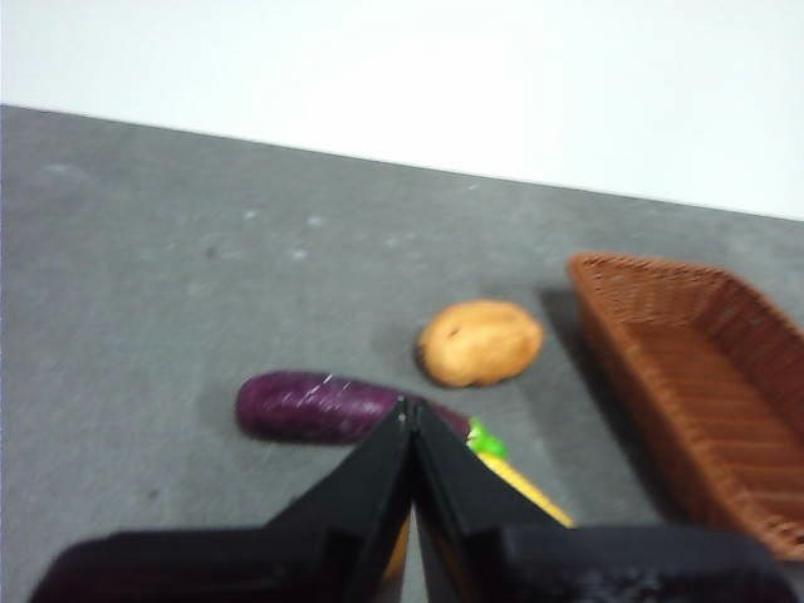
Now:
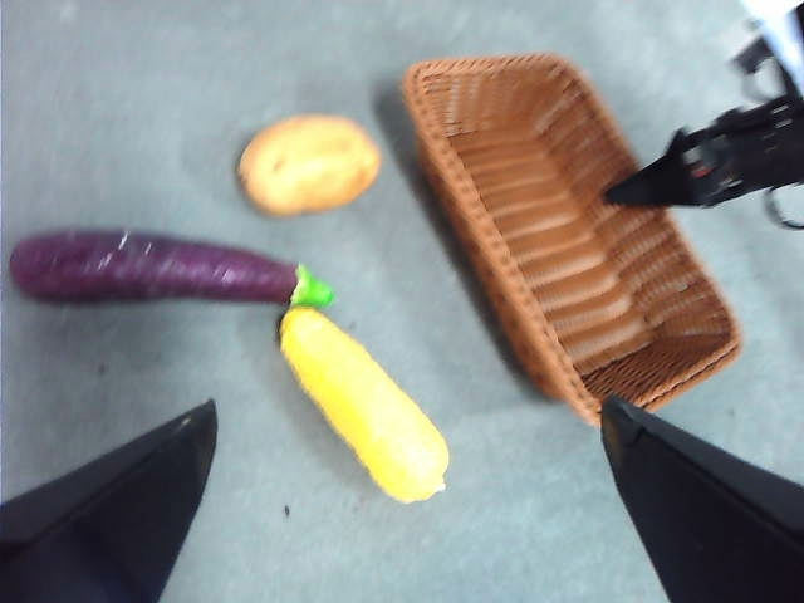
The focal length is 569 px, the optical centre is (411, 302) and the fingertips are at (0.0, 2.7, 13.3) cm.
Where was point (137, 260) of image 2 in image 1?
[338, 392]
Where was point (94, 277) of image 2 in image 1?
[303, 404]
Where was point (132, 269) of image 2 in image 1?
[333, 399]
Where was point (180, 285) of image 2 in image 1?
[368, 421]
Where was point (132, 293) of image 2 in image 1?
[327, 430]
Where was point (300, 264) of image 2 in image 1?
[474, 416]
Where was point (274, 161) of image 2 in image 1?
[449, 330]
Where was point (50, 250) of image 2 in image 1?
[271, 381]
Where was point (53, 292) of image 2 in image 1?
[267, 422]
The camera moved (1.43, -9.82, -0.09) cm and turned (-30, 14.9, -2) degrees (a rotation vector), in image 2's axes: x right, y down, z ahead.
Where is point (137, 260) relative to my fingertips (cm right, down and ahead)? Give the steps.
In image 1: (338, 392)
Lens distortion: small
Without the rotation = (338, 392) rotated by (30, -14.9, 2) degrees = (167, 71)
Shift in y = 71 − 260 = -189 px
Pixels from centre = 71 − 302 = -231 px
Depth = (focal length × move down − pixels from centre × move ahead) ÷ shift = (569 × (-9.82) − (-231) × (-0.09)) ÷ (-189) = (-5587.58 − 20.79) ÷ (-189) = -5608.37 ÷ (-189) = 29.7 cm
Right of the camera = (x − centre x) × depth ÷ focal length = (137 − 411) × 29.7 ÷ 569 = -14.3 cm
Down from the camera = (y − centre y) × depth ÷ focal length = (260 − 302) × 29.7 ÷ 569 = -2.2 cm
From the fingertips = (right, down, depth) − fingertips = (-14.3, -2.2, 29.7) − (0.0, 2.7, 13.3) = (-14.3, -4.9, 16.4) cm
Between the fingers? no
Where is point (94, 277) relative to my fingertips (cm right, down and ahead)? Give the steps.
In image 1: (303, 404)
Lens distortion: small
Without the rotation = (303, 404) rotated by (30, -14.9, 2) degrees = (126, 82)
Shift in y = 82 − 277 = -195 px
Pixels from centre = 82 − 302 = -220 px
Depth = (focal length × move down − pixels from centre × move ahead) ÷ shift = (569 × (-9.82) − (-220) × (-0.09)) ÷ (-195) = (-5587.58 − 19.8) ÷ (-195) = -5607.38 ÷ (-195) = 28.8 cm
Right of the camera = (x − centre x) × depth ÷ focal length = (94 − 411) × 28.8 ÷ 569 = -16.0 cm
Down from the camera = (y − centre y) × depth ÷ focal length = (277 − 302) × 28.8 ÷ 569 = -1.3 cm
From the fingertips = (right, down, depth) − fingertips = (-16.0, -1.3, 28.8) − (0.0, 2.7, 13.3) = (-16.0, -4.0, 15.5) cm
Between the fingers? no
